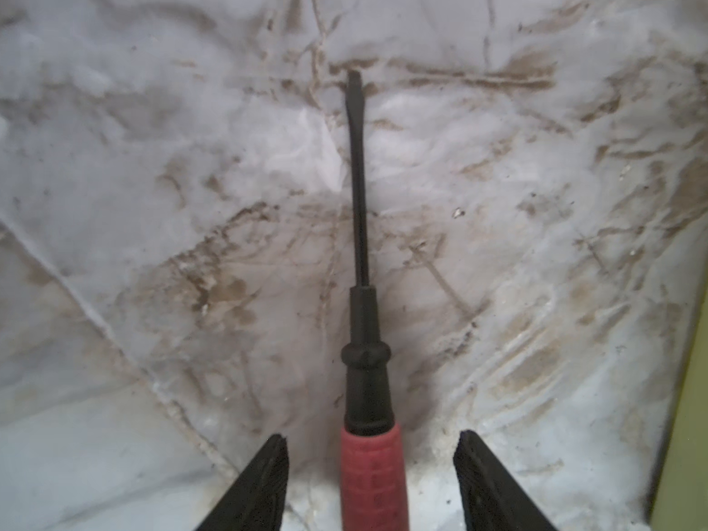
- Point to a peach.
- I don't see any peach in this image.
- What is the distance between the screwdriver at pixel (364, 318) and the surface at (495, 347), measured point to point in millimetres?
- approx. 49 millimeters
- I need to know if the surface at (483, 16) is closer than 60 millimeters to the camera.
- no
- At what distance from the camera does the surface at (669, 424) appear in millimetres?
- approx. 106 millimeters
